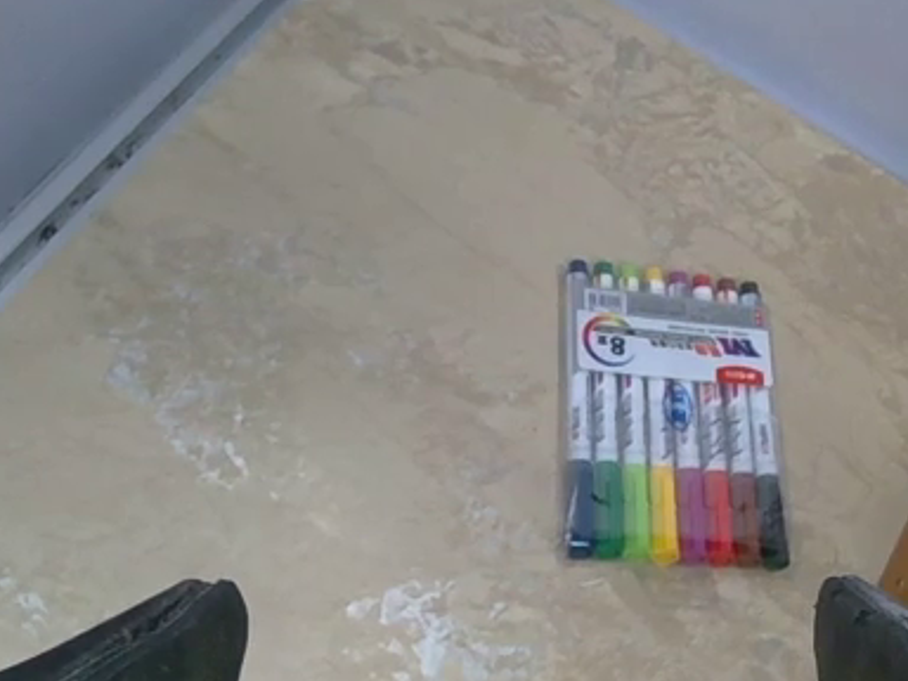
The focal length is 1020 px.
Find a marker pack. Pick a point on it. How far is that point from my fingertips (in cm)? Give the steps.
Where the fingertips would meet: at (524, 603), depth ≈ 14.8 cm
Marker pack: at (670, 419), depth ≈ 45.1 cm
Forward = object depth - fingertip depth = 45.1 - 14.8 = 30.3 cm
Right of the fingertips ≈ 4.9 cm
Down from the fingertips ≈ -3.0 cm
Distance = √(forward² + right² + down²) = √(30.3² + 4.9² + (-3.0)²) = 30.8 cm
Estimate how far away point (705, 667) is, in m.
0.427
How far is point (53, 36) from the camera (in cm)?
43.1
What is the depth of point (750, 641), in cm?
43.6
